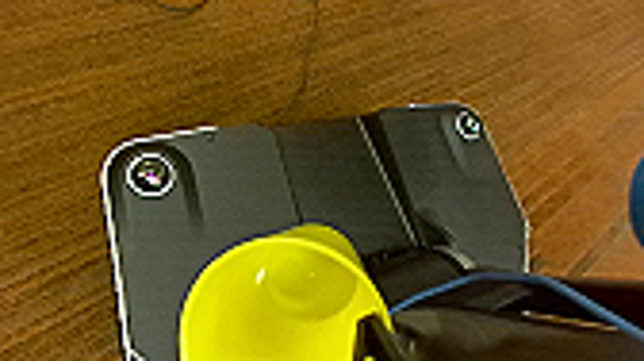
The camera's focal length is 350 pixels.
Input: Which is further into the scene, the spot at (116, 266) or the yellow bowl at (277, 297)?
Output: spot at (116, 266)
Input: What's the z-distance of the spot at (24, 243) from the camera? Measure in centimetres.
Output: 49.5
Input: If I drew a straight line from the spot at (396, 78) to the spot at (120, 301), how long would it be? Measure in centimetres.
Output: 73.3
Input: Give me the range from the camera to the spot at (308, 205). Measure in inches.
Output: 21.1
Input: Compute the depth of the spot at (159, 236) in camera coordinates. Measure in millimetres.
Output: 422
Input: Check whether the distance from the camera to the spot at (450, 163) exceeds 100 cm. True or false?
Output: false
